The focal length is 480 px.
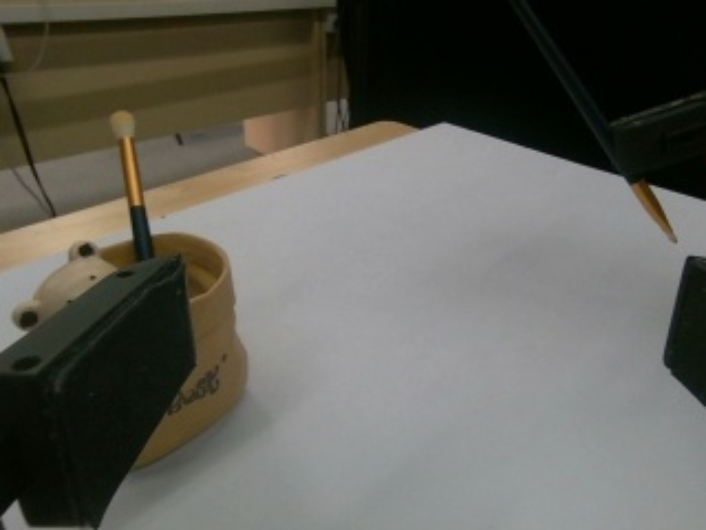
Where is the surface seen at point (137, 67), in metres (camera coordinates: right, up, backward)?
(-0.637, 0.587, -1.450)

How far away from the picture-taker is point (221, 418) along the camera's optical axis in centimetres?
24.2

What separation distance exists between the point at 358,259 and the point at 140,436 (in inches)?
11.56

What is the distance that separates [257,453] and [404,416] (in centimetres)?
7.4

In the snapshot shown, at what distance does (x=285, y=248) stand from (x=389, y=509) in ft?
0.71

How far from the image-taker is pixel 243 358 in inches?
9.48

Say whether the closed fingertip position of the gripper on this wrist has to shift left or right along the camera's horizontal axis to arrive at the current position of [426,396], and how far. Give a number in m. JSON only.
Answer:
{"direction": "right", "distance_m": 0.024}

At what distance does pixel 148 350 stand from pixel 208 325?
134 millimetres

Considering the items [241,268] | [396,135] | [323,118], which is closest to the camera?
[241,268]

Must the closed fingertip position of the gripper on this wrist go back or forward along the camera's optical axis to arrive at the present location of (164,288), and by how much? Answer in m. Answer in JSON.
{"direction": "back", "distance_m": 0.029}

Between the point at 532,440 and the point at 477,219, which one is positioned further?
the point at 477,219

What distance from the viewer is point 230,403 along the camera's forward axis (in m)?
0.24

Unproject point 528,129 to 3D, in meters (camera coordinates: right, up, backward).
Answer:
(0.415, 0.321, -1.109)

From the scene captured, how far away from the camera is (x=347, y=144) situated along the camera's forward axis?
618 millimetres

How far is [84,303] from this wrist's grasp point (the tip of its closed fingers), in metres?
0.07

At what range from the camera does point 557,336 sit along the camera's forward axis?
0.29 m

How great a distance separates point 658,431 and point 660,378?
1.64 inches

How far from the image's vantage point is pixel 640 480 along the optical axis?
21.3 cm

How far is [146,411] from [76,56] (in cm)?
156.0

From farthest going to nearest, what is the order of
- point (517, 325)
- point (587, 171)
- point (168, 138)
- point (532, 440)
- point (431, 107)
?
point (168, 138) → point (431, 107) → point (587, 171) → point (517, 325) → point (532, 440)

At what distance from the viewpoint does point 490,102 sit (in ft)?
3.91

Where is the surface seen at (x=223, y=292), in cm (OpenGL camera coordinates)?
(-5.6, -1.2, -21.1)

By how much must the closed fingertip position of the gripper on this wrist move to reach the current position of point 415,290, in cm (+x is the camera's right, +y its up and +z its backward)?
(2.8, -1.6, -22.1)

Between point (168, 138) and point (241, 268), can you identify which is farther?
point (168, 138)

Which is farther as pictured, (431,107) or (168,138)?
(168,138)

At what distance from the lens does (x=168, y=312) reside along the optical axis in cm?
8.3

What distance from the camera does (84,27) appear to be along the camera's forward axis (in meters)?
1.31
